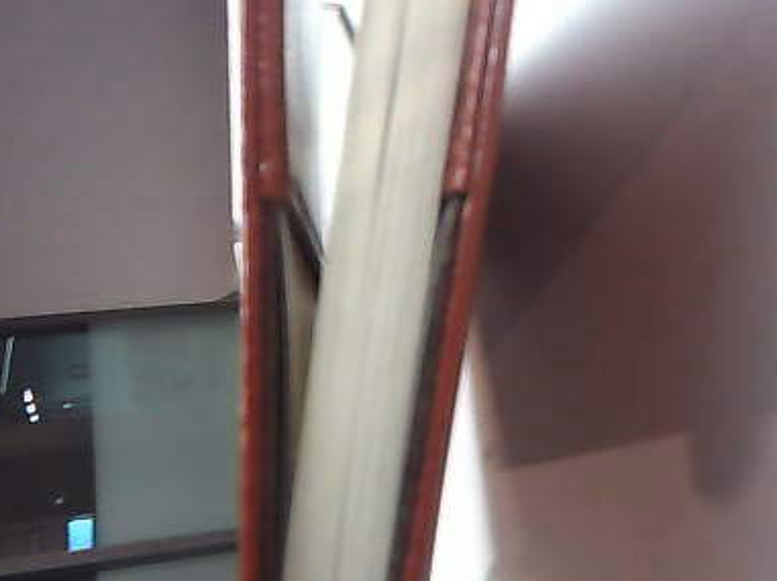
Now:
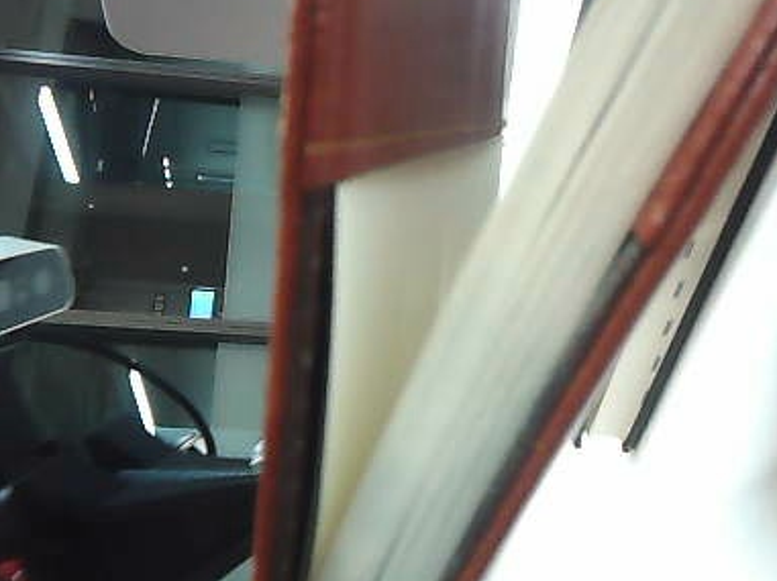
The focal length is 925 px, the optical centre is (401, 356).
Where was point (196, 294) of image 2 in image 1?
[74, 525]
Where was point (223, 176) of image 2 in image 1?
[86, 400]
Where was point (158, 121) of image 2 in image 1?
[13, 358]
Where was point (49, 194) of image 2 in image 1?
out of view
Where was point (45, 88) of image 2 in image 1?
out of view
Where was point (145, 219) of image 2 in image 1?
[9, 458]
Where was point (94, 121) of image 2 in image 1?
out of view
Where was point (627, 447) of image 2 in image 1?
out of view
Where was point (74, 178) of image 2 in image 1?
out of view
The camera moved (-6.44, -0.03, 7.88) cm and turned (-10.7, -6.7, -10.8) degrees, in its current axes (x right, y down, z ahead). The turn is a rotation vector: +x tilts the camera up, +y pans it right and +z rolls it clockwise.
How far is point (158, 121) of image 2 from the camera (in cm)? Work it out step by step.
Same point in image 1: (13, 358)
Lens distortion: small
Without the rotation = (13, 358) rotated by (10.7, 6.7, 10.8) degrees = (149, 125)
Disparity in x = 149 − 158 = -9 px, too small to triangulate
Estimated depth ≈ 380.8 cm
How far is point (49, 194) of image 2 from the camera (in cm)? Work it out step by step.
Same point in image 1: out of view, so can't triangulate
Estimated depth ≈ 373.1 cm
